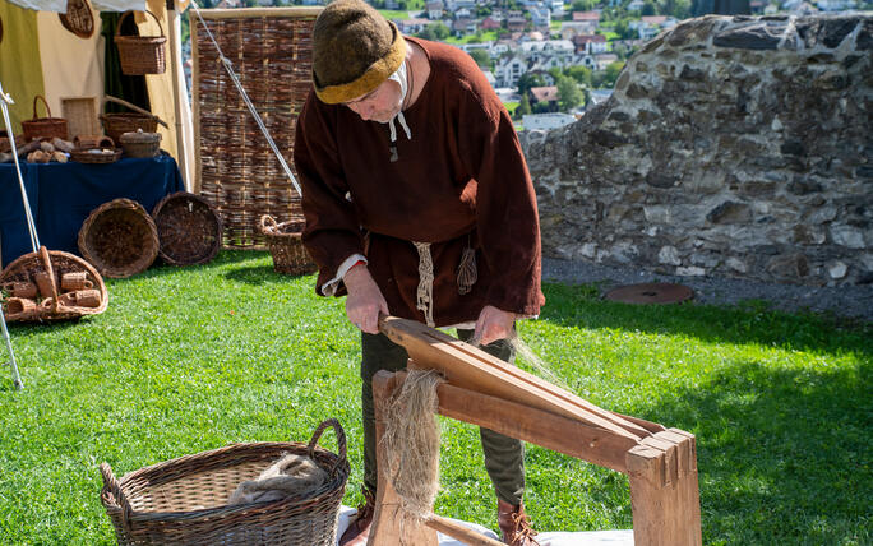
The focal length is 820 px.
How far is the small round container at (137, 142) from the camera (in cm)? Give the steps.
Edges: (118, 139), (161, 139)
Real size ≈ 36.4 cm
Size in pixels = 161 − 118 = 43 px
Distance from the camera = focal length × real size / size in pixels = 820 × 36.4 / 43 = 694.1 cm
